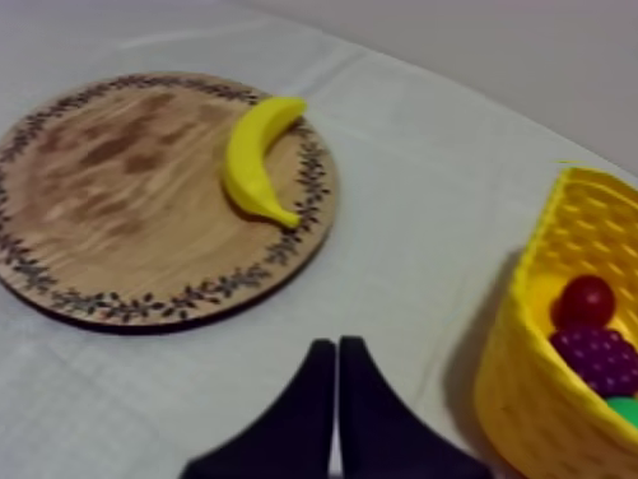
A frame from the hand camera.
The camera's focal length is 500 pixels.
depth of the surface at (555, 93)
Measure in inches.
Approximately 22.0 in.
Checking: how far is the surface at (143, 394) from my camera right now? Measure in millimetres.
Approximately 261 mm.
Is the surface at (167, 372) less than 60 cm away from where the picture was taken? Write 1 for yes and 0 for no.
1
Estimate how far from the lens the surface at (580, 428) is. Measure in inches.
Approximately 7.9 in.
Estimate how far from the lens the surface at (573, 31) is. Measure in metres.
Approximately 0.508 m.
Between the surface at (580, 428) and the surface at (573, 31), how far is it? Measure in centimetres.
Approximately 50.0 cm.
